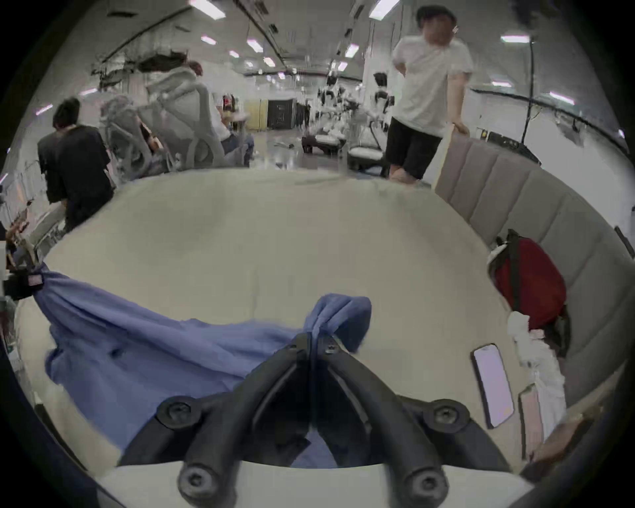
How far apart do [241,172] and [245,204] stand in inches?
13.32

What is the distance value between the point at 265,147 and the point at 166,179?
3380 mm

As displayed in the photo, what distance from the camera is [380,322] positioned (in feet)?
0.94

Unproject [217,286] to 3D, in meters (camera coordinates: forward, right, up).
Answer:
(0.306, -0.180, -0.058)

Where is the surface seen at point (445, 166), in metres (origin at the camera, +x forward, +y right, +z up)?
(0.714, 0.623, 0.427)

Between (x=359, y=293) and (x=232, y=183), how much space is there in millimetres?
626

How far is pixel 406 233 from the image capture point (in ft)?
1.61

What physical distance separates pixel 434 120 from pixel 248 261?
4.096 feet

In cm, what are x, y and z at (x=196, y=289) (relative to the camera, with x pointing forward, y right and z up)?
(29.3, -22.1, -6.5)

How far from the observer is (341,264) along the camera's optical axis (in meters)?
0.38

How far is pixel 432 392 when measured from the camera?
0.19 metres

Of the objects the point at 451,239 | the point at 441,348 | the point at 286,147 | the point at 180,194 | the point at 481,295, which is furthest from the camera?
the point at 286,147

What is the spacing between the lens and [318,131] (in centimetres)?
303.3

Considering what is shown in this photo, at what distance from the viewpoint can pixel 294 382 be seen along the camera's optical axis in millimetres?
72

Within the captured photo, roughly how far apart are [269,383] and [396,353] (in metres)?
0.25

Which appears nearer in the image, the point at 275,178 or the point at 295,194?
the point at 295,194

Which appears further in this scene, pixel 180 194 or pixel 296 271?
pixel 180 194

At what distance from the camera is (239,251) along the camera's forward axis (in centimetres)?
38.1

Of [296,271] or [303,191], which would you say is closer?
[296,271]

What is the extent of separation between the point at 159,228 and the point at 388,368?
636mm

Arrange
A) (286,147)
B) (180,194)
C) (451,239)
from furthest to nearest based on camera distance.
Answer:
(286,147) > (180,194) > (451,239)

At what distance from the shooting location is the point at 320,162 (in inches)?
108.58

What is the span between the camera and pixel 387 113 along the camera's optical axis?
2051 mm
